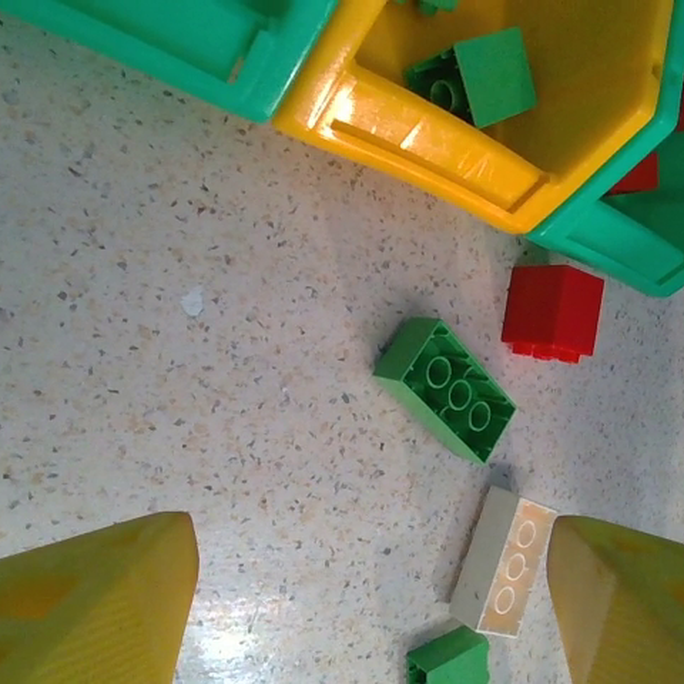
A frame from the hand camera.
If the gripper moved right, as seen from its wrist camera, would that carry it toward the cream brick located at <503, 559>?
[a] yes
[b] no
[a]
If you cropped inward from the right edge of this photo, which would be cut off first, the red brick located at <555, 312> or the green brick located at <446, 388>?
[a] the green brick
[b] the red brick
[b]
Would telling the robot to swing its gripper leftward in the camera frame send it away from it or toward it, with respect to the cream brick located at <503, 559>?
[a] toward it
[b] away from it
[b]
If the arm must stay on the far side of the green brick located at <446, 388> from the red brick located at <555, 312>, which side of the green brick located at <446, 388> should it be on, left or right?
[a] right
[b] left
[b]
